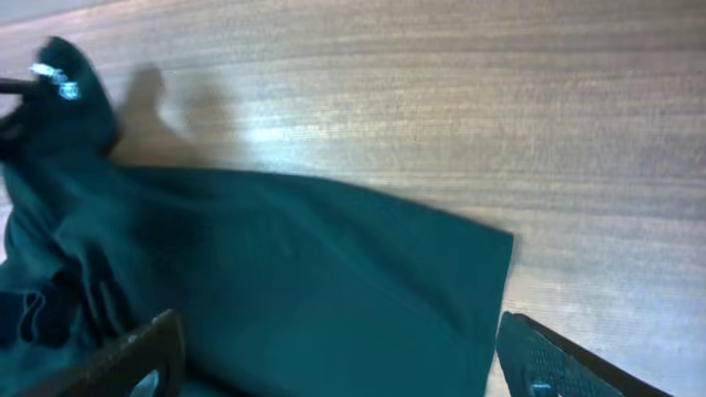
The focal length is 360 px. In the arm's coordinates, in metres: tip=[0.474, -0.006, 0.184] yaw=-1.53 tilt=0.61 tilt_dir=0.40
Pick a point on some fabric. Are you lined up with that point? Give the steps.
Fabric: pixel (332, 282)
Where the gripper would land if lowered vertically: (410, 276)
Offset right in the image: about -0.063 m
Offset up in the image: about -0.007 m
Image right, in the arm's axes = (cos(yaw), sin(yaw)) = (cos(-1.53), sin(-1.53)) = (0.041, -0.999)
Image up, in the arm's axes = (-sin(yaw), cos(yaw)) = (0.999, 0.041)
Move = offset right * image right + offset up * image up = -0.063 * (0.041, -0.999) + (-0.007) * (0.999, 0.041) = (-0.010, 0.063) m
New position = tip + move = (0.474, -0.006) + (-0.010, 0.063) = (0.464, 0.057) m
Distance to move = sqrt((-0.010)^2 + 0.063^2) = 0.064 m
Lined up (within 0.02 m)? 0.064 >= 0.02, so no
